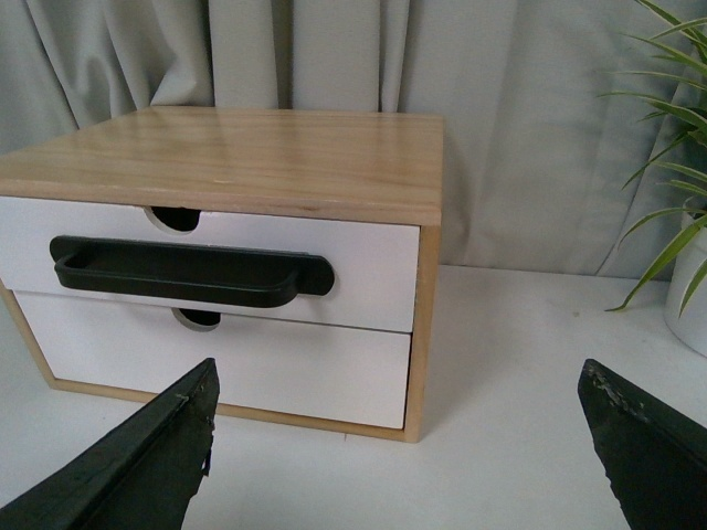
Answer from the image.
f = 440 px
Question: The surface at (x=613, y=478) vs the black handle located at (x=189, y=271), which is nearer the lens?
(A) the black handle located at (x=189, y=271)
(B) the surface at (x=613, y=478)
Answer: (B) the surface at (x=613, y=478)

Question: Report the point-to-point distance between the black handle located at (x=189, y=271) and the surface at (x=640, y=468).
(A) 58 centimeters
(B) 128 centimeters
(C) 280 centimeters
(D) 26 centimeters
Answer: (D) 26 centimeters

Question: I want to know how far the surface at (x=53, y=64) is from the drawer located at (x=370, y=271).
(A) 89 centimeters
(B) 48 centimeters
Answer: (B) 48 centimeters

Question: Which is closer to the camera if you compare the drawer located at (x=370, y=271) and the surface at (x=534, y=133)?
(A) the surface at (x=534, y=133)
(B) the drawer located at (x=370, y=271)
Answer: (B) the drawer located at (x=370, y=271)

